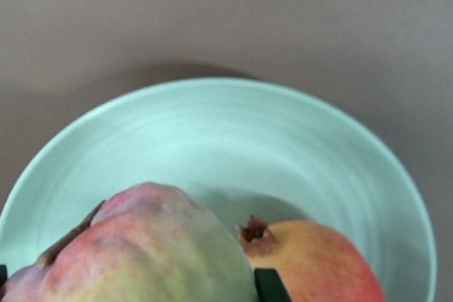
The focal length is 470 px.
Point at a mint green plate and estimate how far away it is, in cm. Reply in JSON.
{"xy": [222, 134], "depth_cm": 23.5}
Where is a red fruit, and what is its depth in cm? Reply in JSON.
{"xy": [325, 285], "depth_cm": 19.5}
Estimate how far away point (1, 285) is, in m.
0.14
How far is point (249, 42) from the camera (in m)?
0.23
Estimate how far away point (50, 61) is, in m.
0.24
